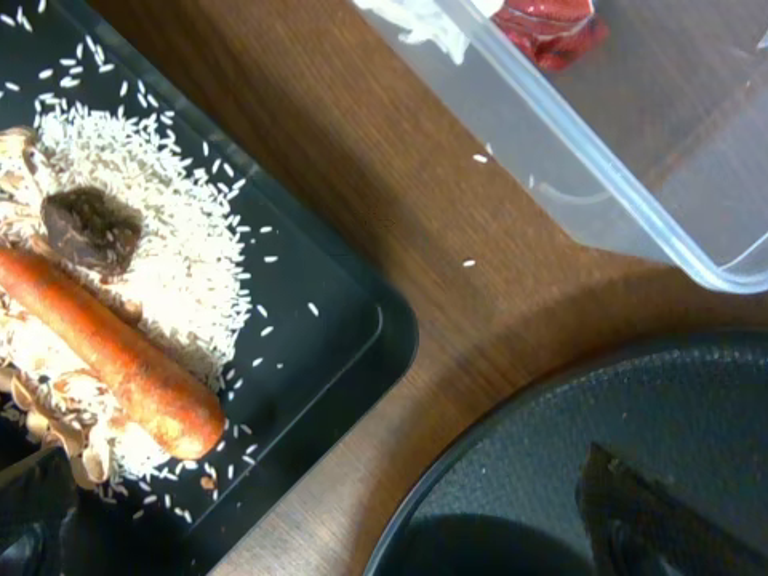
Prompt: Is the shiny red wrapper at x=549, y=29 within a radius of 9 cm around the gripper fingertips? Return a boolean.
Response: False

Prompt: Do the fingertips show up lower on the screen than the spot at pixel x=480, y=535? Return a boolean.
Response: False

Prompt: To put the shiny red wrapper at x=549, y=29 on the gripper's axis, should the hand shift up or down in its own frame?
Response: Up

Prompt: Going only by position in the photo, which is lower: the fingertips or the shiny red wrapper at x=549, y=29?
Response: The fingertips

